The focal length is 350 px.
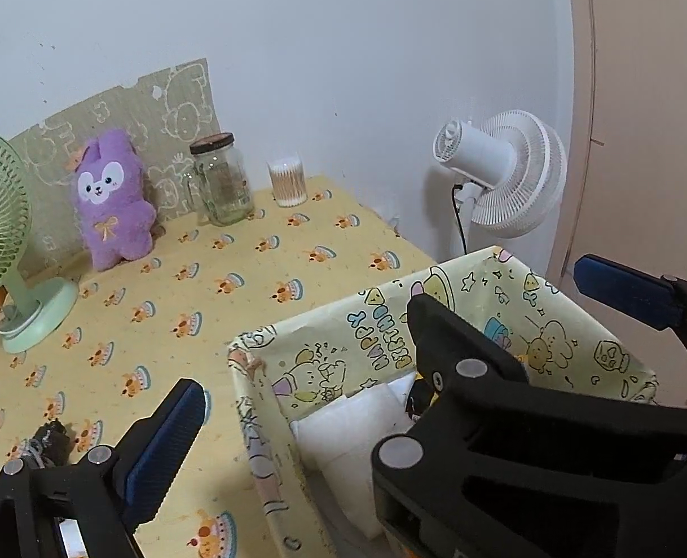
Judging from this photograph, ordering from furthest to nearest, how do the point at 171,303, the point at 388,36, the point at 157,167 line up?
the point at 388,36
the point at 157,167
the point at 171,303

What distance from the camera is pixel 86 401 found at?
0.27 metres

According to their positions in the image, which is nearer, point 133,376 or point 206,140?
point 133,376

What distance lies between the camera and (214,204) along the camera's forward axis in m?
0.51

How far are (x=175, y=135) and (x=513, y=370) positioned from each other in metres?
0.63

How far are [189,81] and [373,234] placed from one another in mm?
416

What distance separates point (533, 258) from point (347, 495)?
4.096ft

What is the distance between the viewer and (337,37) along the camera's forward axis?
549mm

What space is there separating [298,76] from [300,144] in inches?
5.35

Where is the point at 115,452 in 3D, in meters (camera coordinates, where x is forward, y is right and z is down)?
(0.068, -0.060, 0.045)

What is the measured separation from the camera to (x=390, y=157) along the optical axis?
736mm

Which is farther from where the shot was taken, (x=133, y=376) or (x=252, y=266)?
(x=252, y=266)

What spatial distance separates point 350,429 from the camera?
19.9 cm

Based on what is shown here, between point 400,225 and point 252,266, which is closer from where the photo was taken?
point 252,266

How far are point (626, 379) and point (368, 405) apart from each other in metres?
0.16

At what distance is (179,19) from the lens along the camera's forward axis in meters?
0.42

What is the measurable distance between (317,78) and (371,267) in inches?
16.54

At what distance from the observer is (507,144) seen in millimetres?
628

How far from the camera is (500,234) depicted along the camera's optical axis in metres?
0.68

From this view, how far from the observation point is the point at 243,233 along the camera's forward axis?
50.6 centimetres

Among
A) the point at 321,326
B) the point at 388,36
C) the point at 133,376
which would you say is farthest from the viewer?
the point at 388,36

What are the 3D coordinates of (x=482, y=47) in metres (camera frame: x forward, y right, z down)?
(0.671, 0.346, -0.573)

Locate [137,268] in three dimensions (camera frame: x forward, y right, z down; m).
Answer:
(0.466, -0.315, -0.017)
